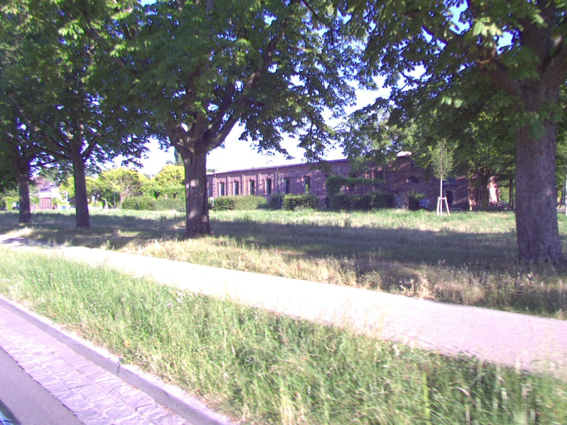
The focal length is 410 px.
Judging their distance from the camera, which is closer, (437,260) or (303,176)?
(437,260)

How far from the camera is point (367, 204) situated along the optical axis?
3674 centimetres

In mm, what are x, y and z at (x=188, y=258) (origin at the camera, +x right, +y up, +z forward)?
(-2144, -1017, 9534)

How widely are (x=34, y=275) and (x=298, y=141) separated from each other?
968 cm

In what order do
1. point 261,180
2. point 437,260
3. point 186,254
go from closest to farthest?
1. point 437,260
2. point 186,254
3. point 261,180

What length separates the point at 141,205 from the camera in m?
66.8

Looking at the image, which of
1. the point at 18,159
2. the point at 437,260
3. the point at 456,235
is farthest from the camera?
the point at 18,159

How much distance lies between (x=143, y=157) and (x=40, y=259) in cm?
1666

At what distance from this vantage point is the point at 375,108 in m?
10.6

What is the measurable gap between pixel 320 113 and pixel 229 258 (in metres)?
6.92

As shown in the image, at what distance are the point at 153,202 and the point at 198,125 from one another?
54344 millimetres

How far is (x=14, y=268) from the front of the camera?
28.2ft

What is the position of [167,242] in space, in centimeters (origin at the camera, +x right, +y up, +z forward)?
(-325, -82, 1187)

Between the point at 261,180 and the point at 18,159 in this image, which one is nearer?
the point at 18,159

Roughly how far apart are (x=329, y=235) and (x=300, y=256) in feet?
14.3

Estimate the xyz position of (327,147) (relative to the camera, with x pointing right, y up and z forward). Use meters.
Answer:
(1.71, 2.42, 15.56)

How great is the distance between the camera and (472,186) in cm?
4511

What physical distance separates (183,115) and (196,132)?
180 cm

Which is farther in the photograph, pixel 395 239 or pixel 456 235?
pixel 456 235

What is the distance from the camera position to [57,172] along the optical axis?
29.3m

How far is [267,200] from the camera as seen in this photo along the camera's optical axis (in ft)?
184

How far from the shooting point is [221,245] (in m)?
10.1

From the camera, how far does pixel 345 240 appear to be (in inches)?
415
